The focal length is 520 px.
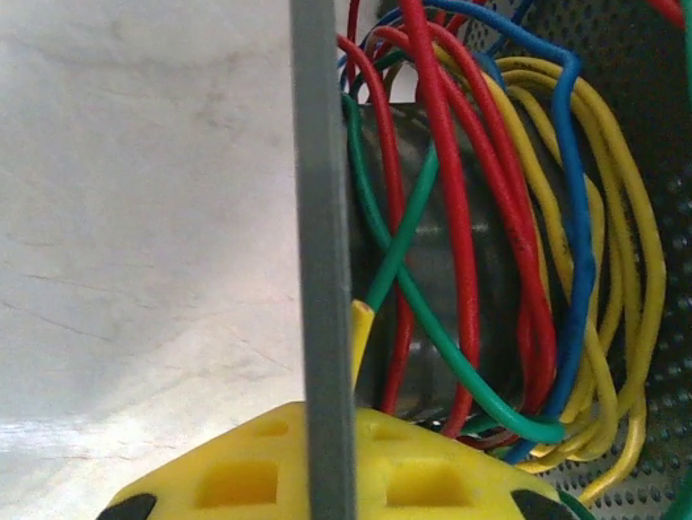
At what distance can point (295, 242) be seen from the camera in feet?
1.09

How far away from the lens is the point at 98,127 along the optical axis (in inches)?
9.79

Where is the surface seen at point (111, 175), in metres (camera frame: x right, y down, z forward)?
(-0.120, -0.043, 0.258)

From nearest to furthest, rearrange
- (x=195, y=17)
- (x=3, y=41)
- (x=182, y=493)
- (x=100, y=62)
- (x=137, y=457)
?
(x=182, y=493) < (x=3, y=41) < (x=100, y=62) < (x=195, y=17) < (x=137, y=457)

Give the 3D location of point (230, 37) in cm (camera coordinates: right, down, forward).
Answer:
(-6.4, -12.3, 27.8)

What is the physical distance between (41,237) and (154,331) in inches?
3.10

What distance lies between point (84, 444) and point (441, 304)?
0.26 metres

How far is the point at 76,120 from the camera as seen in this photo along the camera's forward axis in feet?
0.80

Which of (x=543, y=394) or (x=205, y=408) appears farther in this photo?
(x=205, y=408)

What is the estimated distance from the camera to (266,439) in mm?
78

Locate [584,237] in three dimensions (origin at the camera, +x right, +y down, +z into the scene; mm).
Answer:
(44, -4, 95)

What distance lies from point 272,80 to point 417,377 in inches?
9.54

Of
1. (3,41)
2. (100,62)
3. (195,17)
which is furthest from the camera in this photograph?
(195,17)

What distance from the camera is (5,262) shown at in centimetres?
23.8

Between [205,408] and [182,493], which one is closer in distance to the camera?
[182,493]

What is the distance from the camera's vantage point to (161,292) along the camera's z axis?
28.7 centimetres

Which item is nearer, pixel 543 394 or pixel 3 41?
pixel 543 394

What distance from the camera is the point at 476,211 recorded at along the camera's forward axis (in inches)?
4.08

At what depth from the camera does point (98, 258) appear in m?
0.26

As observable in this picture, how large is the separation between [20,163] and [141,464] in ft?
0.59

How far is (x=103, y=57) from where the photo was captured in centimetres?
24.3

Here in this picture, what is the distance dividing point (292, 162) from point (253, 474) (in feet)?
0.86

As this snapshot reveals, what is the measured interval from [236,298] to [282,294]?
0.03 m
